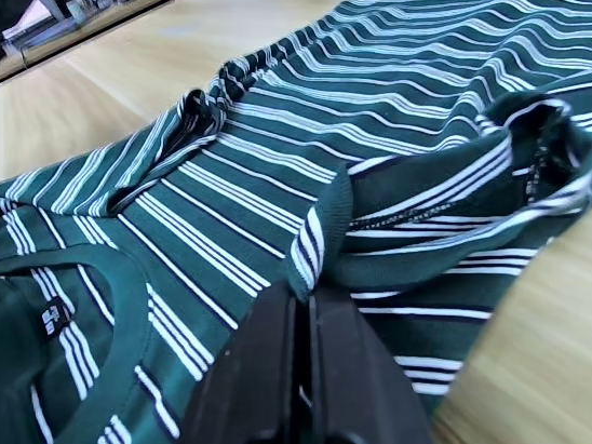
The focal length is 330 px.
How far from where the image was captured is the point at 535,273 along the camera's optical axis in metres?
0.103

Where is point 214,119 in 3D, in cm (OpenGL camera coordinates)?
(-6.1, 7.7, -26.0)

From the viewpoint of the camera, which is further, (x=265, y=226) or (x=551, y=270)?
(x=265, y=226)

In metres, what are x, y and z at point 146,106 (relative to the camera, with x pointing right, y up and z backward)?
(-0.155, 0.118, -0.359)

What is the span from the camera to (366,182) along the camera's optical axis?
113 mm

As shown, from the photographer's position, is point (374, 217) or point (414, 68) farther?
point (414, 68)

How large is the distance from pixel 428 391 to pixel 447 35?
251 mm

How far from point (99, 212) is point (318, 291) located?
18.0cm

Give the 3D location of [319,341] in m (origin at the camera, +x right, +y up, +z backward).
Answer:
(0.005, -0.026, -0.068)

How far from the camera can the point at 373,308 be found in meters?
0.104

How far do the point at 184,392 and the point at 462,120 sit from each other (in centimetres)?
17.4

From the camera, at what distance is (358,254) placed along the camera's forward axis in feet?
0.356

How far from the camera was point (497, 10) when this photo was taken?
24.6cm

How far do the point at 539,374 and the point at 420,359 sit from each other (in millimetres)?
33

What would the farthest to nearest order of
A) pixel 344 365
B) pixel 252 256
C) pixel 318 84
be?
pixel 318 84 > pixel 252 256 > pixel 344 365

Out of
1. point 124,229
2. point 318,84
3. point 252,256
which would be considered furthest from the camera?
point 318,84

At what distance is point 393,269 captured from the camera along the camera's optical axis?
0.105 meters

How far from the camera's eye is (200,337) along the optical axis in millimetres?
127

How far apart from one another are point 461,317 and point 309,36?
0.318 m

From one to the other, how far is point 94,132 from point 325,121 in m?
0.263

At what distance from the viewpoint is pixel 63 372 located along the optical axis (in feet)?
0.430

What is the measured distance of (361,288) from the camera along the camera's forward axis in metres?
0.102
